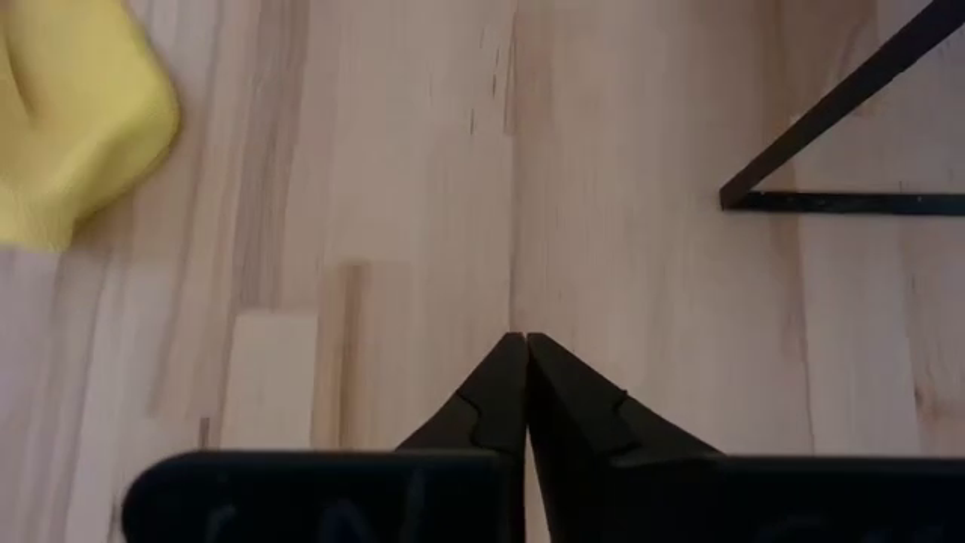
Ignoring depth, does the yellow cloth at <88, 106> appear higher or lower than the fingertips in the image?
higher

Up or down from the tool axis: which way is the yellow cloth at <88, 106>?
up

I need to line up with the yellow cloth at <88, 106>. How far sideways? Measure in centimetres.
left: 20.4 cm

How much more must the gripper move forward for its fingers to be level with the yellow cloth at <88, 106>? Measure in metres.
0.152 m

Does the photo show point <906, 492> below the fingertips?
yes

